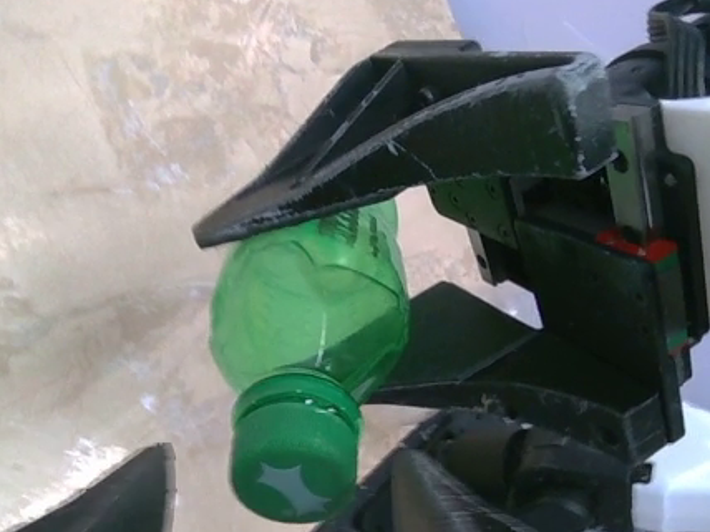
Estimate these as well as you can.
Query: Can you tell how far the green bottle at column 311, row 299 is from the camera in cm? Round it. Digits only.
Result: 17
Query: The green cap at column 296, row 420: nearer than 2.2 cm to the end effector's fingertips?
Result: yes
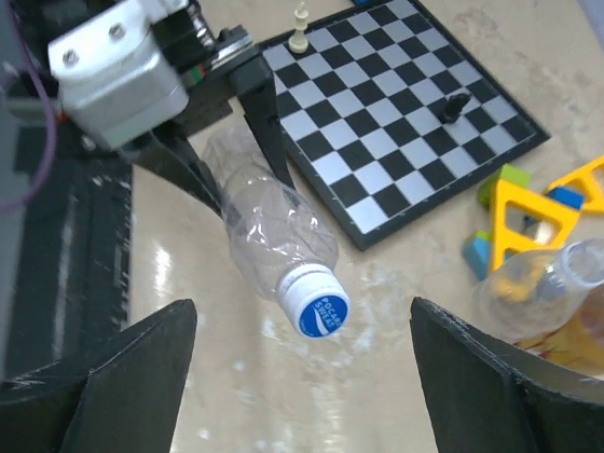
Query: Can you tell how far the bottle at column 284, row 248 is from the camera in cm? Round it. Digits only.
Result: 22
Query: The white cap at column 313, row 299: nearer than 2 cm to the end effector's fingertips?
Result: no
